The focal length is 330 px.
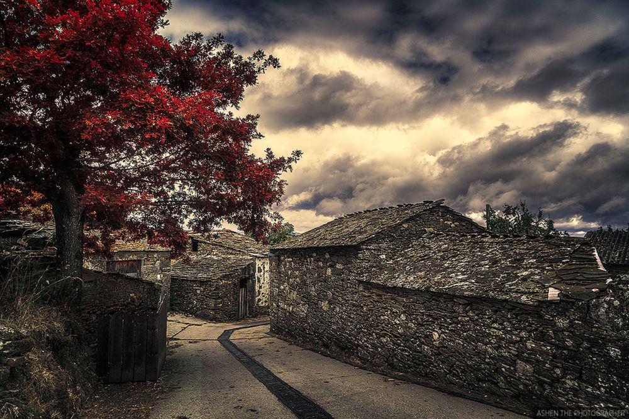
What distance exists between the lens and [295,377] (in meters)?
8.19

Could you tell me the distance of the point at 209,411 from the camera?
5891mm

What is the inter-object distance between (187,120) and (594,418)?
8073 millimetres

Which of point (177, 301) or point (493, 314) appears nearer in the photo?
point (493, 314)

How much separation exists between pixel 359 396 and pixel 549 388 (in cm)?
330

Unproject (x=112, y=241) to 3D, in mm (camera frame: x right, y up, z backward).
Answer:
(-6194, -986, -10242)

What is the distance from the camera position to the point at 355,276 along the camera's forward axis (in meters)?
10.3

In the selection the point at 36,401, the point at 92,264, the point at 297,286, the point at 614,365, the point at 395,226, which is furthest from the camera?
the point at 92,264

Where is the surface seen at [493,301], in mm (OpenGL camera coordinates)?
(3431, -1761, -6391)

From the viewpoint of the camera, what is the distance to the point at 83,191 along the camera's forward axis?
748cm

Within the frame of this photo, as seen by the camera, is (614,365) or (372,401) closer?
(614,365)

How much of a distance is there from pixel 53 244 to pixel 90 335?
171 inches

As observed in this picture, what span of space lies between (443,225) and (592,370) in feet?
22.5

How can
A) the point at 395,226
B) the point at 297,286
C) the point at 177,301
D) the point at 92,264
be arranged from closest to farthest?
1. the point at 395,226
2. the point at 297,286
3. the point at 92,264
4. the point at 177,301

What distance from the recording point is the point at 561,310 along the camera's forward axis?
5.46 metres

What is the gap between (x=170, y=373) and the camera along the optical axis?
840 centimetres

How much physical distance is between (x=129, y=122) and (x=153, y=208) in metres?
3.73

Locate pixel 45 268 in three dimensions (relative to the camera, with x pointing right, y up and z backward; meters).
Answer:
(-6.11, -1.34, -7.57)

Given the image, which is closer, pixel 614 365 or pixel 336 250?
pixel 614 365

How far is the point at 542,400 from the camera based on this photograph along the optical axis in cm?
562

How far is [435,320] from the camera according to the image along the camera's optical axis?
24.6 ft

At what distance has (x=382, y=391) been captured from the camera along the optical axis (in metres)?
6.93

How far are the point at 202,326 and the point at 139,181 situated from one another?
1191 centimetres
